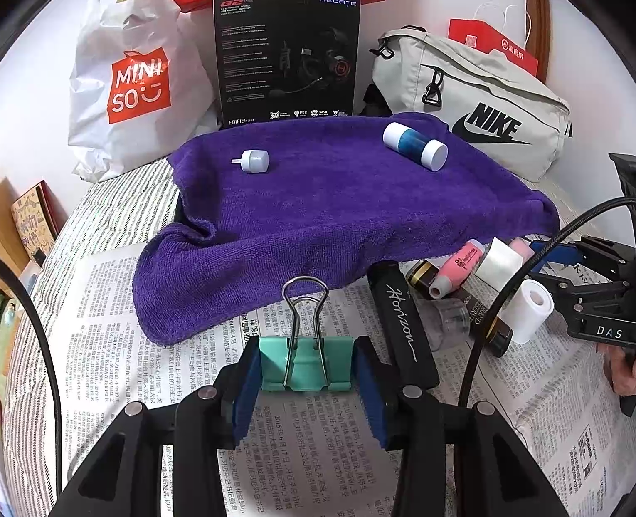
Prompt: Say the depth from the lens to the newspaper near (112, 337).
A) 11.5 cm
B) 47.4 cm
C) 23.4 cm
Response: A) 11.5 cm

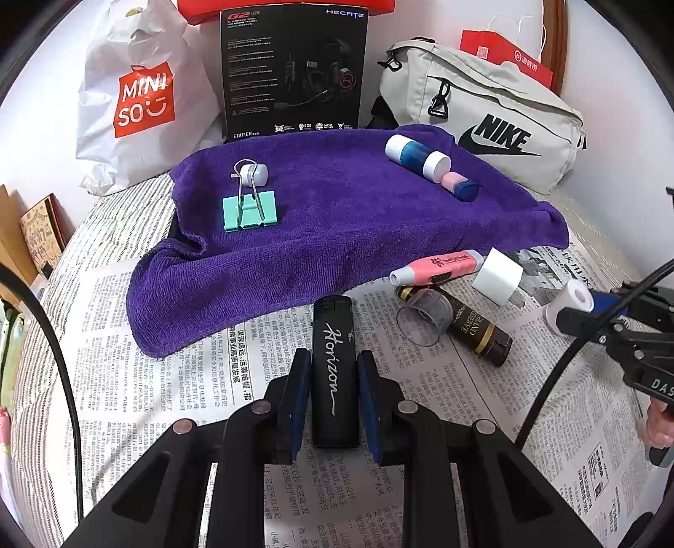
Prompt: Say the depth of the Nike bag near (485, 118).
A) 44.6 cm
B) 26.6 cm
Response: B) 26.6 cm

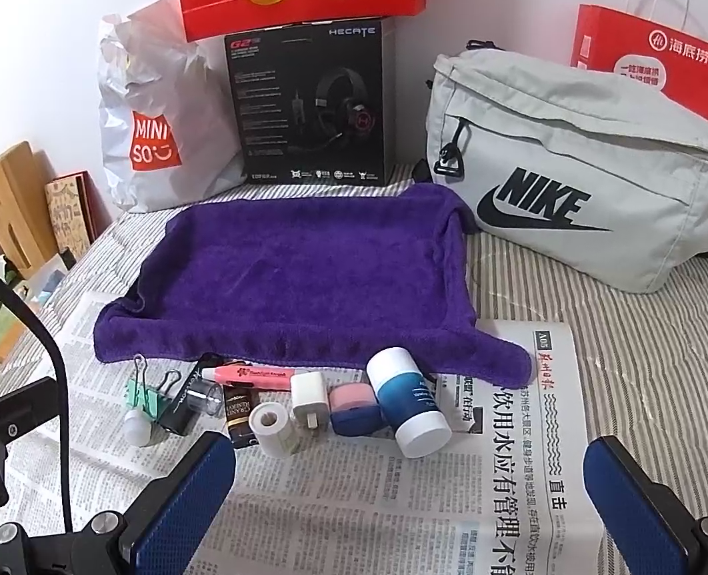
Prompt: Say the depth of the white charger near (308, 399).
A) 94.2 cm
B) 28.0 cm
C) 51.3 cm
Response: B) 28.0 cm

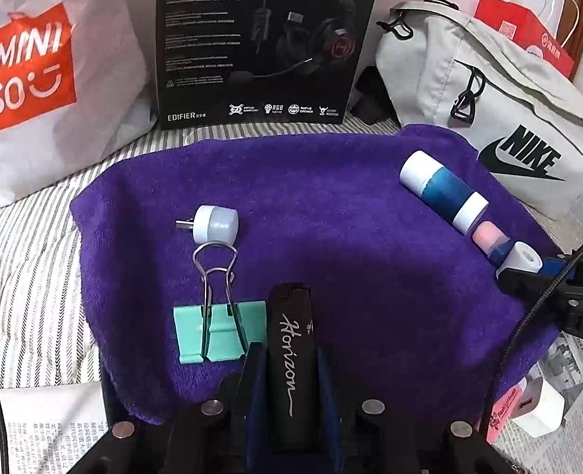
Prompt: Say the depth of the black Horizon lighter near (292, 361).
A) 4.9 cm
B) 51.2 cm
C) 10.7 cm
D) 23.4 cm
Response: C) 10.7 cm

